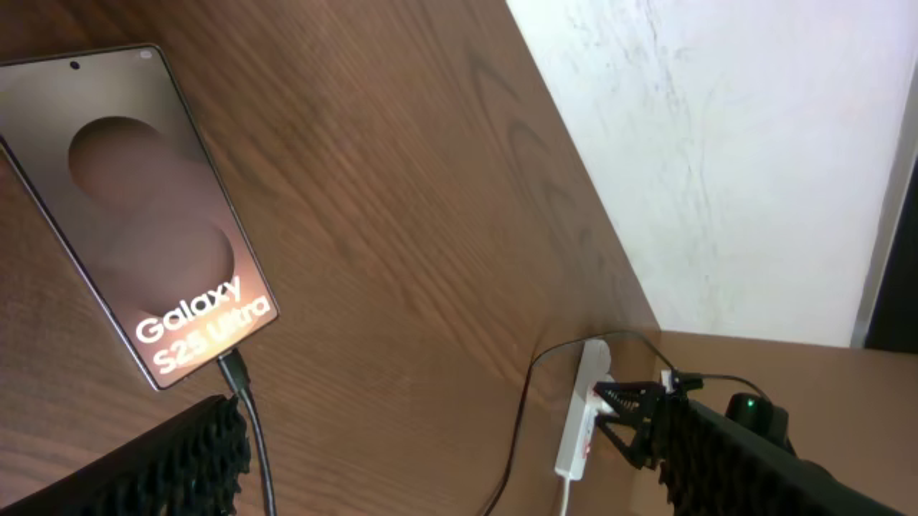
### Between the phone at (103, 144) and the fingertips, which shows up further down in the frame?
the fingertips

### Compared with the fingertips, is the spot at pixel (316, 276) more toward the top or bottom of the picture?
top

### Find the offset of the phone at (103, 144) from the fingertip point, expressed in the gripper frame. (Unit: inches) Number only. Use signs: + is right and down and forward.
(-6.6, -1.0, 5.7)

